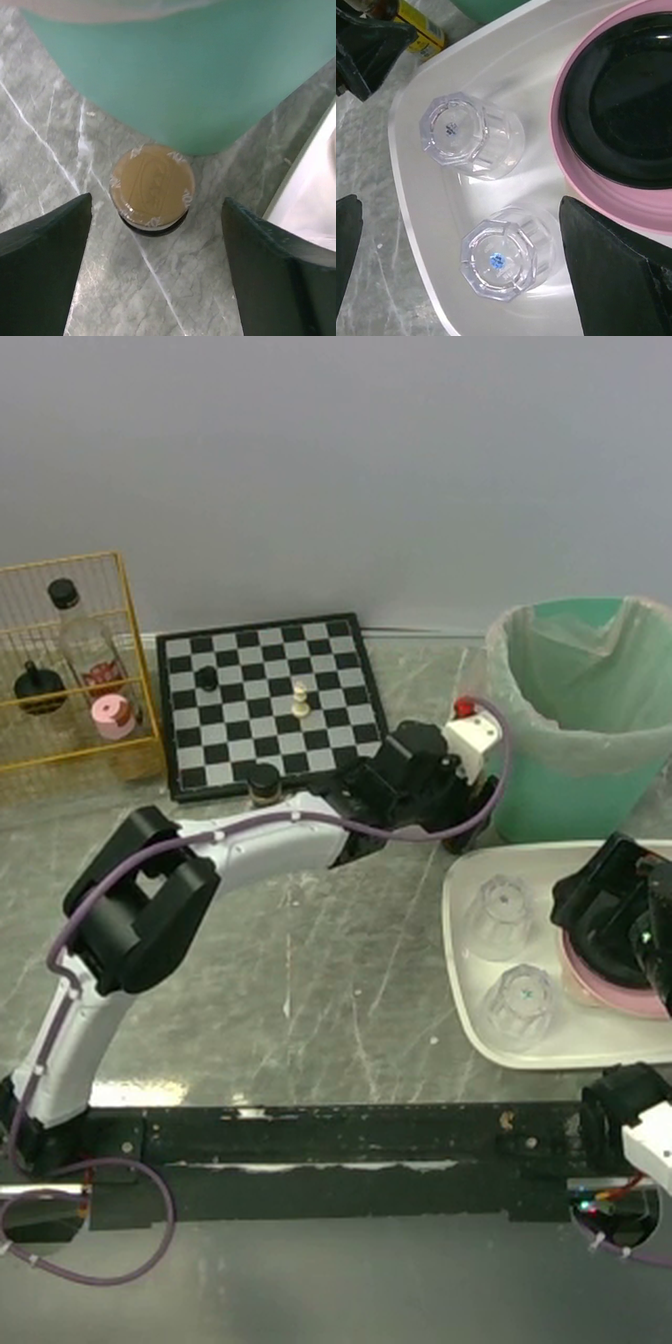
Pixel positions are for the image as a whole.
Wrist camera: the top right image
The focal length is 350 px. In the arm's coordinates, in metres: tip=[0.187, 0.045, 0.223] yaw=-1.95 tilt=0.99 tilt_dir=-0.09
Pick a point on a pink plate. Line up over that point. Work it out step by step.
Pink plate: pixel (642, 206)
Going straight down, the gripper lands at: (556, 189)
Gap right in the picture ≈ 0.077 m
Gap up in the picture ≈ -0.011 m
Picture right, in the arm's axes = (cos(yaw), sin(yaw)) = (cos(-1.95), sin(-1.95)) = (-0.370, -0.929)
Picture up, in the arm's axes = (-sin(yaw), cos(yaw)) = (0.929, -0.370)
Move = gap right × picture right + gap up × picture up = 0.077 × (-0.370, -0.929) + (-0.011) × (0.929, -0.370) = (-0.039, -0.067) m
Target = tip + move = (0.187, 0.045) + (-0.039, -0.067) = (0.148, -0.022) m
Distance to move = √((-0.039)² + (-0.067)²) = 0.078 m
Lined up before moving (within 0.02 m)? 0.078 ≥ 0.02, so no
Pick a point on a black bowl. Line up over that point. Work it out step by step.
Black bowl: pixel (658, 100)
Going straight down, the gripper lands at: (556, 189)
Gap right in the picture ≈ 0.091 m
Gap up in the picture ≈ 0.078 m
Picture right, in the arm's axes = (cos(yaw), sin(yaw)) = (cos(-1.95), sin(-1.95)) = (-0.370, -0.929)
Picture up, in the arm's axes = (-sin(yaw), cos(yaw)) = (0.929, -0.370)
Move = gap right × picture right + gap up × picture up = 0.091 × (-0.370, -0.929) + 0.078 × (0.929, -0.370) = (0.039, -0.113) m
Target = tip + move = (0.187, 0.045) + (0.039, -0.113) = (0.226, -0.068) m
Distance to move = √(0.039² + (-0.113)²) = 0.120 m
Lined up before moving (within 0.02 m)? 0.120 ≥ 0.02, so no
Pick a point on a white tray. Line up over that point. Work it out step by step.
White tray: pixel (413, 215)
Going straight down, the gripper lands at: (556, 189)
Gap right in the picture ≈ -0.121 m
Gap up in the picture ≈ -0.023 m
Picture right, in the arm's axes = (cos(yaw), sin(yaw)) = (cos(-1.95), sin(-1.95)) = (-0.370, -0.929)
Picture up, in the arm's axes = (-sin(yaw), cos(yaw)) = (0.929, -0.370)
Move = gap right × picture right + gap up × picture up = -0.121 × (-0.370, -0.929) + (-0.023) × (0.929, -0.370) = (0.023, 0.121) m
Target = tip + move = (0.187, 0.045) + (0.023, 0.121) = (0.210, 0.166) m
Distance to move = √(0.023² + 0.121²) = 0.123 m
Lined up before moving (within 0.02 m)? 0.123 ≥ 0.02, so no
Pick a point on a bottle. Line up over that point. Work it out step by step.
Bottle: pixel (414, 18)
Going straight down, the gripper lands at: (556, 189)
Gap right in the picture ≈ -0.124 m
Gap up in the picture ≈ 0.170 m
Picture right, in the arm's axes = (cos(yaw), sin(yaw)) = (cos(-1.95), sin(-1.95)) = (-0.370, -0.929)
Picture up, in the arm's axes = (-sin(yaw), cos(yaw)) = (0.929, -0.370)
Move = gap right × picture right + gap up × picture up = -0.124 × (-0.370, -0.929) + 0.170 × (0.929, -0.370) = (0.204, 0.052) m
Target = tip + move = (0.187, 0.045) + (0.204, 0.052) = (0.391, 0.097) m
Distance to move = √(0.204² + 0.052²) = 0.211 m
Lined up before moving (within 0.02 m)? 0.211 ≥ 0.02, so no
